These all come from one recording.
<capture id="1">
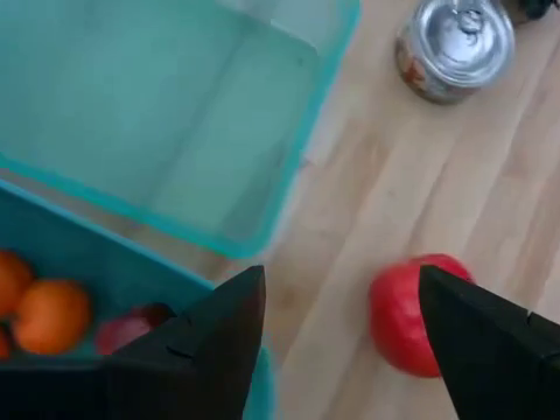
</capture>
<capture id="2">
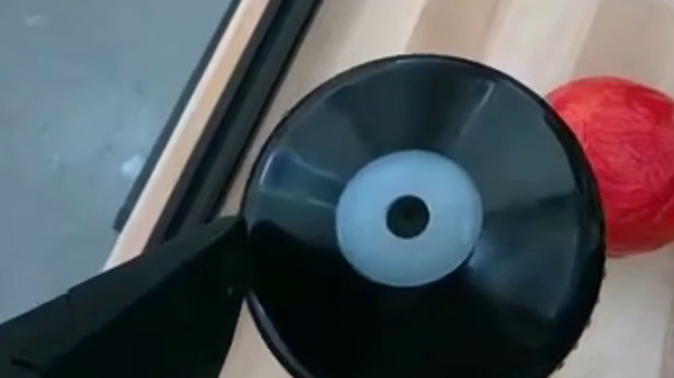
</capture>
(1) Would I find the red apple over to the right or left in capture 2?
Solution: Right
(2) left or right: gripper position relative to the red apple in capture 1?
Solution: Right
